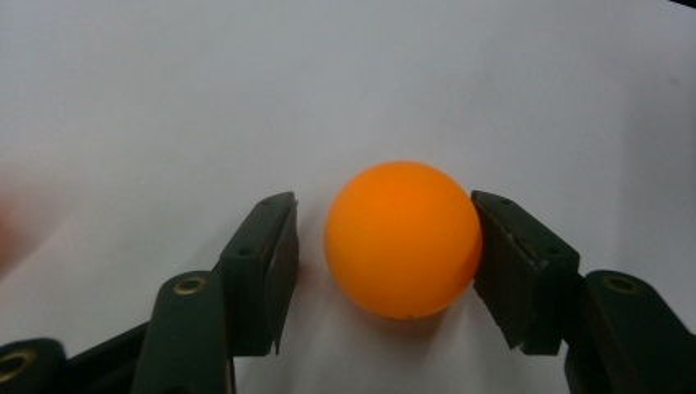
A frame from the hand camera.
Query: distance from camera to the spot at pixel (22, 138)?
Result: about 12.6 cm
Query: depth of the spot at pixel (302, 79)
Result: about 15.4 cm
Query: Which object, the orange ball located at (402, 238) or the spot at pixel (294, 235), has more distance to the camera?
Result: the spot at pixel (294, 235)
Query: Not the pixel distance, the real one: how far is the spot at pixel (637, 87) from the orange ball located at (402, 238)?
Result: about 17.6 cm
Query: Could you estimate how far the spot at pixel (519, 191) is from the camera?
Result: about 13.1 cm
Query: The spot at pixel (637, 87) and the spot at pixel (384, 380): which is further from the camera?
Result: the spot at pixel (637, 87)
